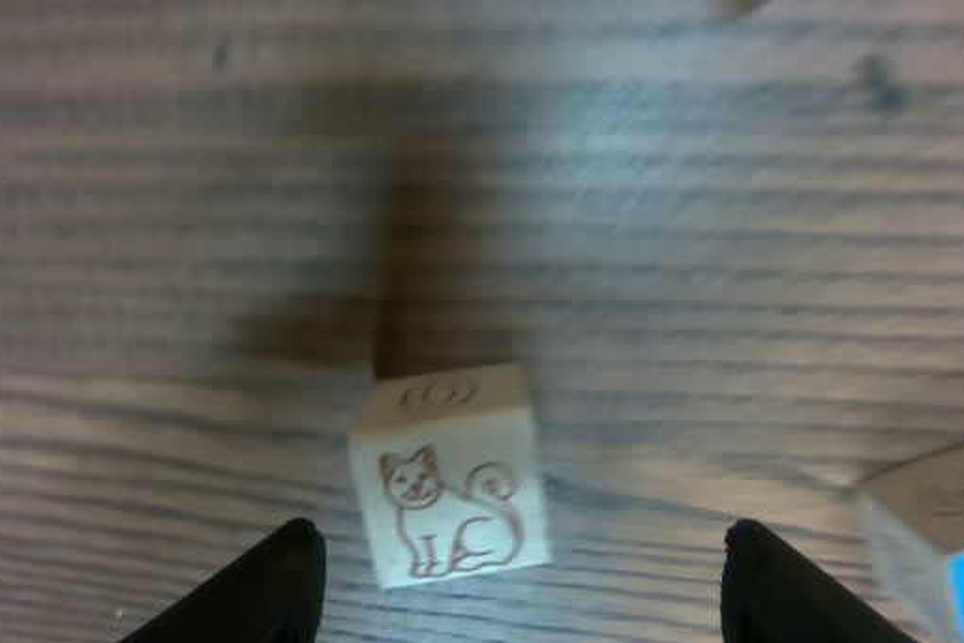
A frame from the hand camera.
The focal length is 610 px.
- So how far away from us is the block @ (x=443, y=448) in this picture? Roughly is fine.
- 0.10 meters
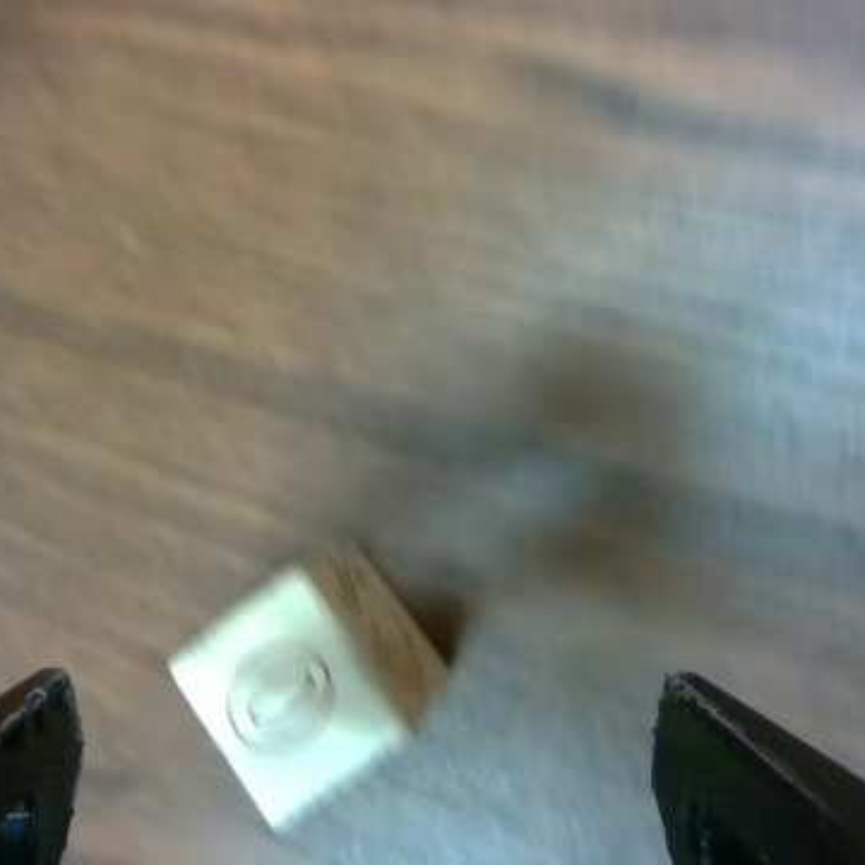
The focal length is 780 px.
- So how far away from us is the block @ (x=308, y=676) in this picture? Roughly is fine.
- 0.12 meters
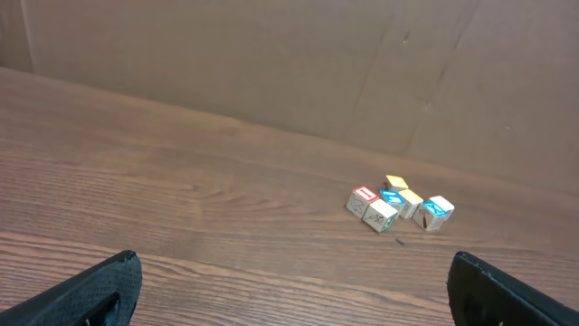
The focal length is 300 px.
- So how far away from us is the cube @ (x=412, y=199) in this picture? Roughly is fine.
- 0.44 meters
